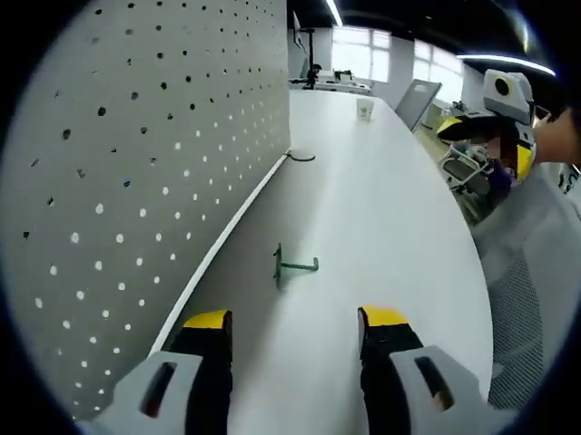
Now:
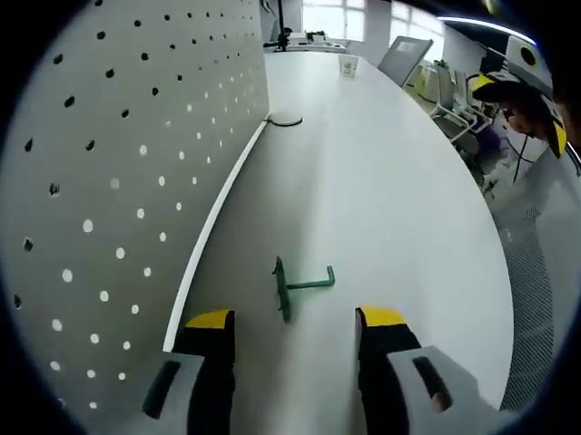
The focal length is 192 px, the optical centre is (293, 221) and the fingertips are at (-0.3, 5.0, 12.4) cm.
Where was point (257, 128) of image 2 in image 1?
[277, 160]
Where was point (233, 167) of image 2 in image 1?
[249, 195]
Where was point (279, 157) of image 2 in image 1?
[292, 185]
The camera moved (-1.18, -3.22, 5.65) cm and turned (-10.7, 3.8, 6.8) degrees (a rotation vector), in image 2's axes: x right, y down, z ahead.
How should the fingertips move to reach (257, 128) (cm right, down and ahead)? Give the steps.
Match in image 1: (277, 160)
Lens distortion: small
With the camera's turn undone = (277, 160) rotated by (10.7, -3.8, -6.8) degrees = (252, 120)
Shift in y = 120 − 128 = -8 px, too small to triangulate
Depth by eye ≈ 24.9 cm
Right of the camera ≈ -5.2 cm
Down from the camera ≈ -13.4 cm
Offset = (right, down, depth) − fingertips = (-5.2, -13.4, 24.9) − (-0.3, 5.0, 12.4) = (-4.9, -18.4, 12.5) cm
Would closing now pinch that exact spot? no
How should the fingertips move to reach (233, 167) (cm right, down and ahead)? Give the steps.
Match in image 1: (249, 195)
Lens distortion: too large to triangulate
Depth by eye ≈ 19.9 cm
Right of the camera ≈ -6.6 cm
Down from the camera ≈ -6.0 cm
Offset = (right, down, depth) − fingertips = (-6.6, -6.0, 19.9) − (-0.3, 5.0, 12.4) = (-6.3, -11.0, 7.5) cm
Would closing now pinch that exact spot? no
